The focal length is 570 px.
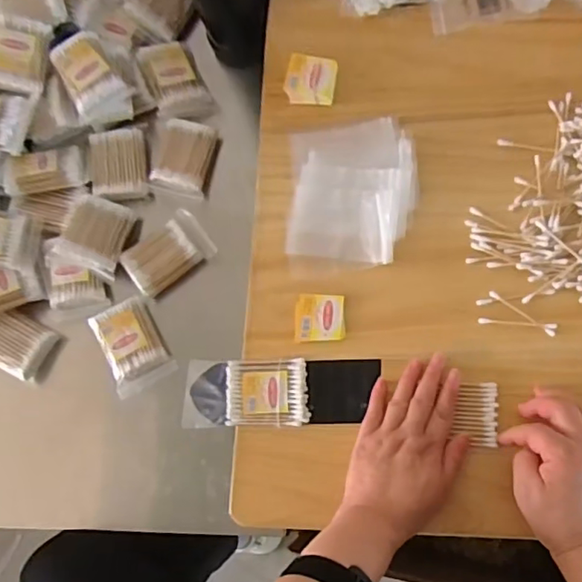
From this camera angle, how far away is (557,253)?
20.38 inches

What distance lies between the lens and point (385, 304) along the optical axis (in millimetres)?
551

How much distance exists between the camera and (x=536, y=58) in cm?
60.4

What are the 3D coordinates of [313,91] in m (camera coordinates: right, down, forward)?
(0.031, -0.186, 0.625)

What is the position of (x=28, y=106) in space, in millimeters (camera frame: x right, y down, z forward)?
(-263, -178, 722)

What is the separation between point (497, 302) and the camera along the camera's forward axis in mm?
522

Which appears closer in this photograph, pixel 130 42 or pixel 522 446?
pixel 522 446

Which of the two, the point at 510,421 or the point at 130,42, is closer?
the point at 510,421

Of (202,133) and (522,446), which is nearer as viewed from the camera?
(522,446)

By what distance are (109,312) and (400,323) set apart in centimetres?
30.7

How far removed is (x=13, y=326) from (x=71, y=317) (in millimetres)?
62

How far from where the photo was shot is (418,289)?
1.799 feet

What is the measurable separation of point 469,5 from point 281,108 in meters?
0.216

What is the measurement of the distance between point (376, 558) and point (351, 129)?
0.416 m

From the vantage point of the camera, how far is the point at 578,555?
385 mm

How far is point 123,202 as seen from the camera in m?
0.703

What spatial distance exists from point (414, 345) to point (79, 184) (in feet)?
1.334

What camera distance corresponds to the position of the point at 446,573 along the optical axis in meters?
0.763

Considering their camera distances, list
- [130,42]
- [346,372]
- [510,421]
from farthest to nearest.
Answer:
[130,42], [346,372], [510,421]

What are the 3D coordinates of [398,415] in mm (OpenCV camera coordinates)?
(97, 111, 492)

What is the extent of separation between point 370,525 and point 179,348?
1.118 ft

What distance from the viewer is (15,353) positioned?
0.679 metres

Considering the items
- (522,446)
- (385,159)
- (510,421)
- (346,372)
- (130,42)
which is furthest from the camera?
(130,42)
